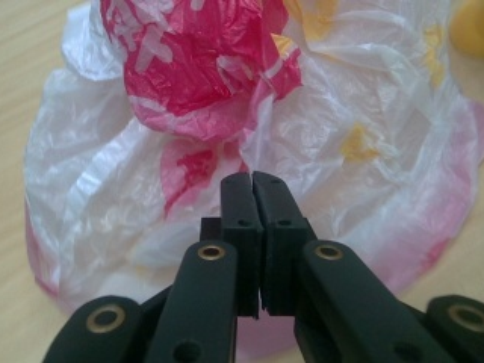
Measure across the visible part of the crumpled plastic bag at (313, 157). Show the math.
Physical span ~ 23.9 cm
Edges: (24, 157), (483, 157)
Span in the image = 483 - 24 = 459 px
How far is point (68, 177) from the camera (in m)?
0.16
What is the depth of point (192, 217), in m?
0.14
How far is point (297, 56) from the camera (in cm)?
12.4
